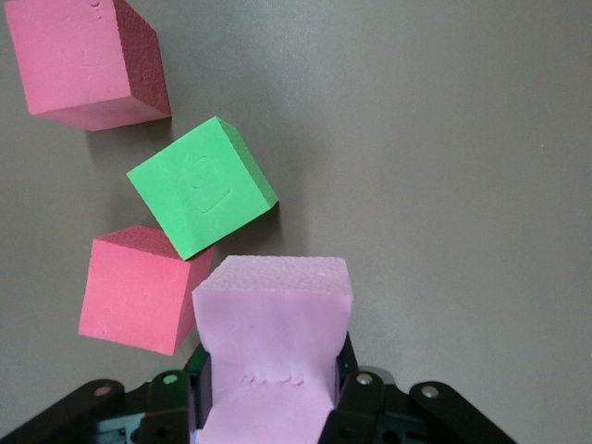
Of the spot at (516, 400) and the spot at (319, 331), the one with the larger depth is the spot at (516, 400).
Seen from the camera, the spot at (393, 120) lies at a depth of 25.5 centimeters.
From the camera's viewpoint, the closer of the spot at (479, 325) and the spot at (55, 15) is the spot at (55, 15).
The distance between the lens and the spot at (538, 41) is 24.7 centimeters.
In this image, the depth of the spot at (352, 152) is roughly 25.9 centimeters.
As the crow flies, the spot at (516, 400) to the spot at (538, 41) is 27.2 centimeters.
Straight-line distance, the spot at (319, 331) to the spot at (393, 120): 17.8 centimeters.
